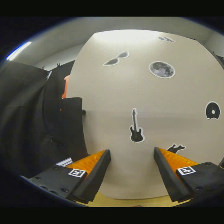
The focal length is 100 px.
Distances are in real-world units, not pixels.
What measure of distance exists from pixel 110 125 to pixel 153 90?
8.8 cm

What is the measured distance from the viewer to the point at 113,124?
0.485ft

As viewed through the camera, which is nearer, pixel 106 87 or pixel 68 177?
pixel 68 177

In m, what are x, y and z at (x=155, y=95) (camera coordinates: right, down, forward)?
(0.063, -0.029, 0.137)

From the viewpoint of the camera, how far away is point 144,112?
139 millimetres

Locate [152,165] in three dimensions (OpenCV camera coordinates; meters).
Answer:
(0.059, 0.096, 0.129)

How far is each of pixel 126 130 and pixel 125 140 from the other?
0.052 feet

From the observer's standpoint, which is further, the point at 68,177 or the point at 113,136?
the point at 113,136

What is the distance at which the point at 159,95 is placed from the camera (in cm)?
13.6

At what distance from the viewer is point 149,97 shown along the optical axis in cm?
13.9

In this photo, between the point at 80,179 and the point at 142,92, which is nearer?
the point at 80,179

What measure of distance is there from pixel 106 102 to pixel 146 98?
5.9cm

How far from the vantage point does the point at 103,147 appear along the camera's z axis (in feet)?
0.489

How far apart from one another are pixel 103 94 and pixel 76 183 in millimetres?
136

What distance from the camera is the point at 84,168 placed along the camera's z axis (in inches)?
3.47

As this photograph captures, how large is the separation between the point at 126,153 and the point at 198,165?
0.338 ft

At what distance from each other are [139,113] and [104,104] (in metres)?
0.055

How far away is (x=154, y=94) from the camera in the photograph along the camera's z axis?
0.452ft

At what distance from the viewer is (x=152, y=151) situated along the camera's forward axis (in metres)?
0.131

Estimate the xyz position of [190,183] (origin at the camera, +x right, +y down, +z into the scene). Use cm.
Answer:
(5.2, 5.9, 3.7)

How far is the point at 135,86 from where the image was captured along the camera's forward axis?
0.146 m
